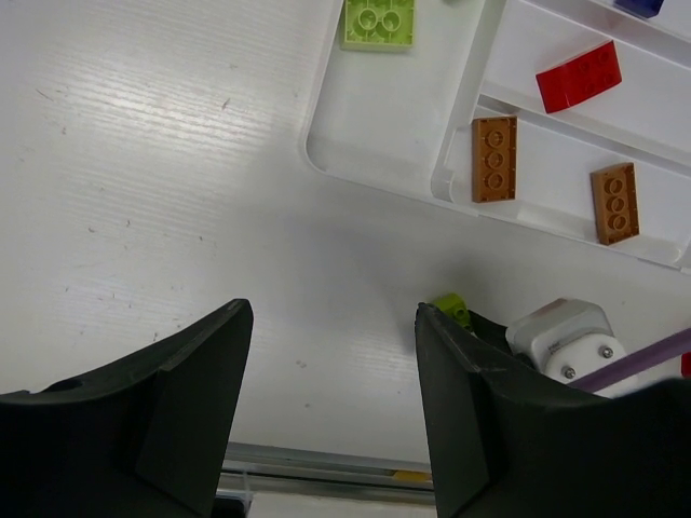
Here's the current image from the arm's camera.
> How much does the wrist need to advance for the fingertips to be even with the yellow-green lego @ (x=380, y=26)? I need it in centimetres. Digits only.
21.8
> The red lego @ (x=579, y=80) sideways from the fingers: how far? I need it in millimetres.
181 to the right
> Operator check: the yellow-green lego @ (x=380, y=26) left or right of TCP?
right
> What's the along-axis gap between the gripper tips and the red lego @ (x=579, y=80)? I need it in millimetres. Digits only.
228
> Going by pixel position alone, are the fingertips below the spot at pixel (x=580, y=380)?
no
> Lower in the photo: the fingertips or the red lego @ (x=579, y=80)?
the fingertips
